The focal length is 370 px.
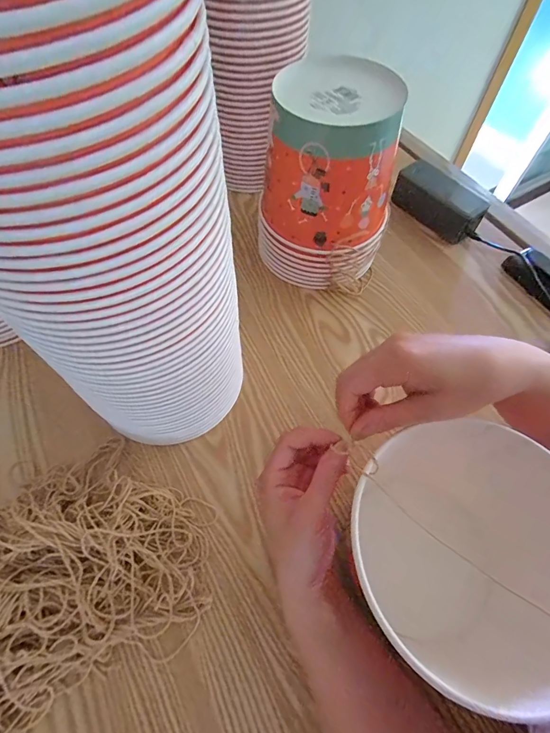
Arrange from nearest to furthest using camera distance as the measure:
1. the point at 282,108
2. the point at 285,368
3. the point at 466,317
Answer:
the point at 282,108 → the point at 285,368 → the point at 466,317

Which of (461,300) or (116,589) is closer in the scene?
(116,589)

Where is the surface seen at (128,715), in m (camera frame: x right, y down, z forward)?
(-0.112, 0.268, 0.282)

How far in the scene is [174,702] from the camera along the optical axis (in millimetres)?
287

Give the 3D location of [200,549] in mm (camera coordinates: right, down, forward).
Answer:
(-68, 167, 334)

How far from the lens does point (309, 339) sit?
45.3 cm

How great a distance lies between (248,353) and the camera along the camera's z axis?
43.9cm

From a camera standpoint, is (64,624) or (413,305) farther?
(413,305)

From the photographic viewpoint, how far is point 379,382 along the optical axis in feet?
0.805

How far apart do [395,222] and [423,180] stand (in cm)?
6.3

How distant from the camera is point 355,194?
37.7 cm

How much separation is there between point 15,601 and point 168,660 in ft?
0.416

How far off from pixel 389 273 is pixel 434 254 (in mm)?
81

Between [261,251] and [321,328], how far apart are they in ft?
0.484

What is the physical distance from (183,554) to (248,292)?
309mm

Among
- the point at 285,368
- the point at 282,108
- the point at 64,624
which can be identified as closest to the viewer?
the point at 64,624

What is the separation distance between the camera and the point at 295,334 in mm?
455

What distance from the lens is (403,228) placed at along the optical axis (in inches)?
21.22

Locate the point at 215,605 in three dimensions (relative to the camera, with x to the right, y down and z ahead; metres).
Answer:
(-0.052, 0.206, 0.316)

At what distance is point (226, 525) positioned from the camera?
34.7 cm

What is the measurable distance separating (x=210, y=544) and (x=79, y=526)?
0.112m

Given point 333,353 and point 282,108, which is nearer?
point 282,108

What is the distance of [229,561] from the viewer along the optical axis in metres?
0.333
